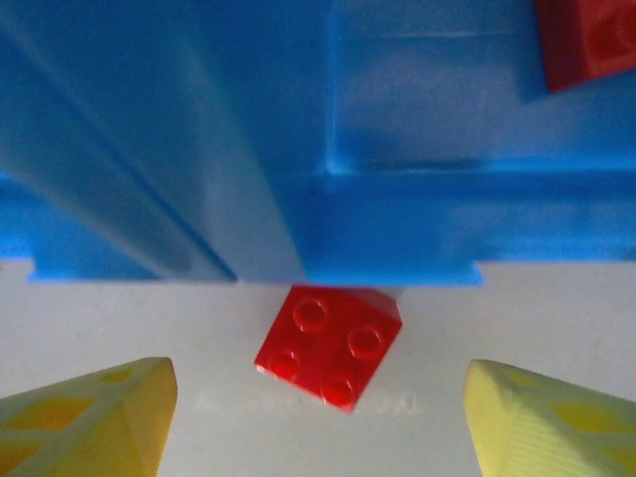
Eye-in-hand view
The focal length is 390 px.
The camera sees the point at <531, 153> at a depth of 0.11 meters.
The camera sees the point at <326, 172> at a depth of 0.11 meters.
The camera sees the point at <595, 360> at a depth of 0.12 meters.
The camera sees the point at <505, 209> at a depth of 0.06 meters.
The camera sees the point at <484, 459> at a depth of 0.08 meters.
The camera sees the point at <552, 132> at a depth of 0.11 meters.
